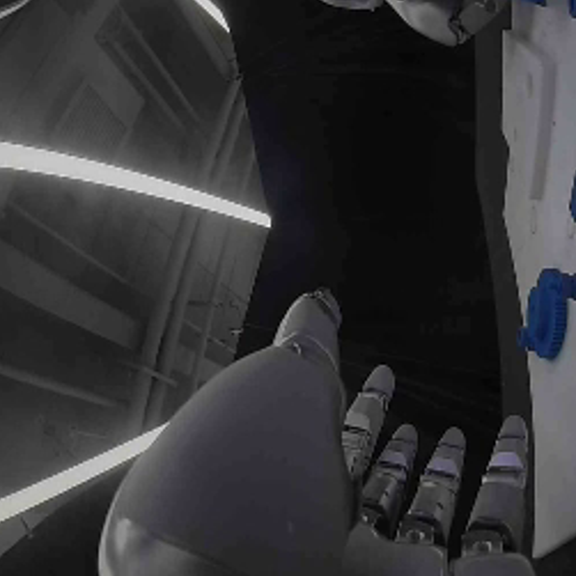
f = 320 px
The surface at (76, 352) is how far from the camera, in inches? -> In this image, the depth of the surface at (76, 352) is roughly 80.3 in.
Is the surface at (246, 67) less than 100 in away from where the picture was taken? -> Yep
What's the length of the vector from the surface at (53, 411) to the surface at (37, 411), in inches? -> Straight-line distance, the surface at (53, 411) to the surface at (37, 411): 5.3 in.
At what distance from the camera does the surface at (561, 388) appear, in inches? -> The camera is separated from the surface at (561, 388) by 6.8 in.
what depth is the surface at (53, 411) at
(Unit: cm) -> Relative to the camera, the surface at (53, 411) sits at a depth of 197.5 cm.
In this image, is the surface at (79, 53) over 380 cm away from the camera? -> Nope
